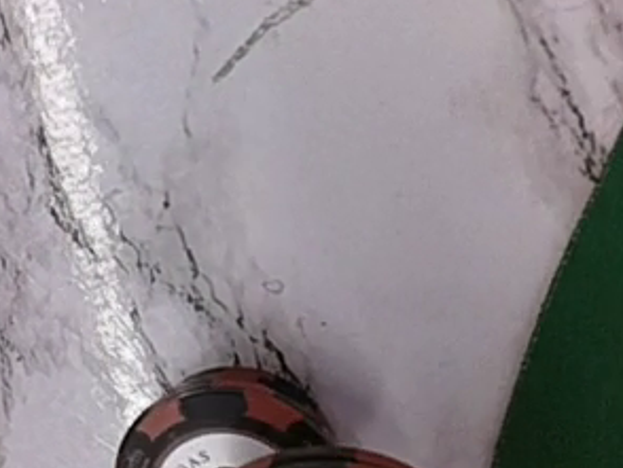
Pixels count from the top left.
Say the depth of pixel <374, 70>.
Roughly 134 millimetres.
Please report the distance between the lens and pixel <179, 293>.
Roughly 141 millimetres.
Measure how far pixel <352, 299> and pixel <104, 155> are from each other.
Roughly 56 millimetres.
